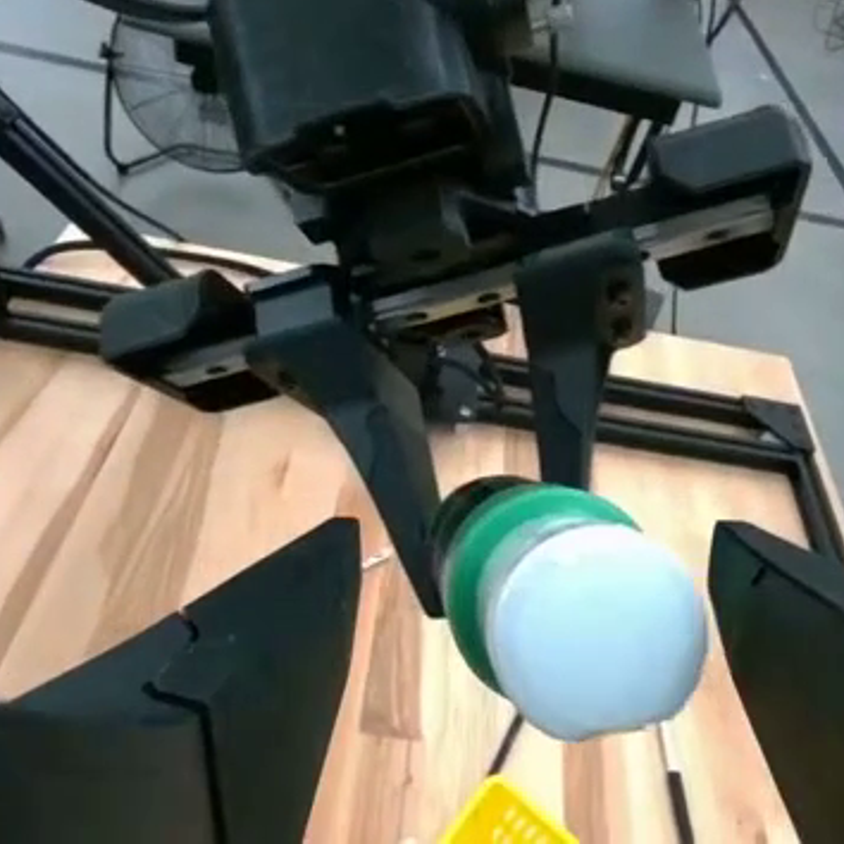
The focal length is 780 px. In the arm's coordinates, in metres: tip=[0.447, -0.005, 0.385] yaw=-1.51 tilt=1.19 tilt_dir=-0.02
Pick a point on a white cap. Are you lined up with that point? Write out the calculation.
White cap: at (597, 616)
Where the gripper would land if it went straight down: (540, 549)
Error right in the picture ≈ 0.004 m
Error up in the picture ≈ -0.013 m
Picture right, in the arm's axes = (cos(yaw), sin(yaw)) = (cos(-1.51), sin(-1.51)) = (0.061, -0.998)
Picture up, in the arm's axes = (-sin(yaw), cos(yaw)) = (0.998, 0.061)
Move = error right × picture right + error up × picture up = 0.004 × (0.061, -0.998) + (-0.013) × (0.998, 0.061) = (-0.013, -0.005) m
New position = tip + move = (0.447, -0.005) + (-0.013, -0.005) = (0.434, -0.010) m
Distance to move = √((-0.013)² + (-0.005)²) = 0.014 m
Lined up (within 0.02 m)? 0.014 < 0.02, so yes
